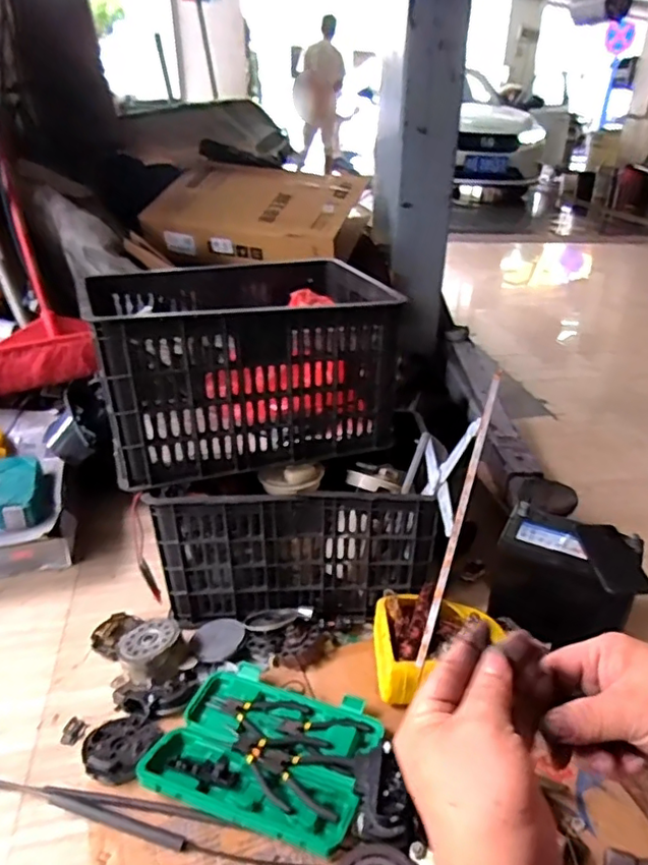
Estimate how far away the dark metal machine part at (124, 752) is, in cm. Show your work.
Opposite edges: (84, 740), (158, 740)
Real size ≈ 10.5 cm
Size in the image = 158 - 84 = 74 px
Focal length ≈ 590 px
Depth = focal length × real size / size in the image = 590 × 10.5 / 74 = 83.7 cm
